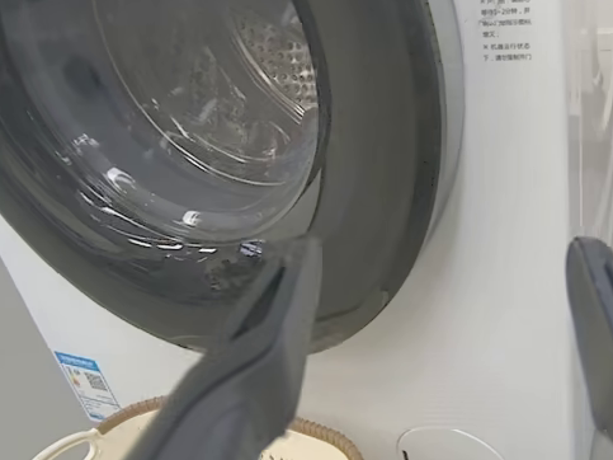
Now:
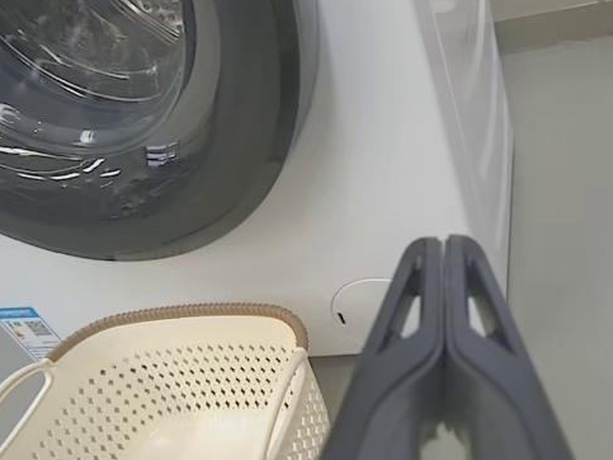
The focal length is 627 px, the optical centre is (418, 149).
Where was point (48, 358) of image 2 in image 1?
[98, 429]
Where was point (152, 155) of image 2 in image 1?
[247, 244]
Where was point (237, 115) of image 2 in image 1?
[352, 241]
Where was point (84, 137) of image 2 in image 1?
[188, 217]
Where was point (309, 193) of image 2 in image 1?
[403, 326]
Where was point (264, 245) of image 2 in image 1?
[342, 364]
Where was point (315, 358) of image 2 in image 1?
out of view
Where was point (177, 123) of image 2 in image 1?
[285, 230]
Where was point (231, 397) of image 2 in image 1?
out of view
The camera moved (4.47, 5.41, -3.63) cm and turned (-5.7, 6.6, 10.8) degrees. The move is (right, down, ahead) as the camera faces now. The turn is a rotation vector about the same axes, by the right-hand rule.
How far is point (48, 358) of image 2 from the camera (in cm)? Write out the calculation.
In image 1: (98, 429)
Lens distortion: small
Without the rotation = (98, 429) rotated by (5.7, -6.6, -10.8) degrees = (73, 434)
Parallax in y = 434 - 358 = 76 px
Pixels from centre = 434 - 149 = 285 px
Depth = (focal length * move down - pixels from centre * move ahead) / parallax = (627 * 5.41 - 285 * (-3.63)) / 76 = (3392.07 - (-1034.55)) / 76 = 4426.62 / 76 = 58.2 cm
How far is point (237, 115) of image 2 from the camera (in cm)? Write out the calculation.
In image 1: (352, 241)
Lens distortion: small
Without the rotation = (352, 241) rotated by (5.7, -6.6, -10.8) degrees = (292, 197)
Parallax in y = 197 - 115 = 82 px
Pixels from centre = 197 - 149 = 48 px
Depth = (focal length * move down - pixels from centre * move ahead) / parallax = (627 * 5.41 - 48 * (-3.63)) / 82 = (3392.07 - (-174.24)) / 82 = 3566.31 / 82 = 43.5 cm
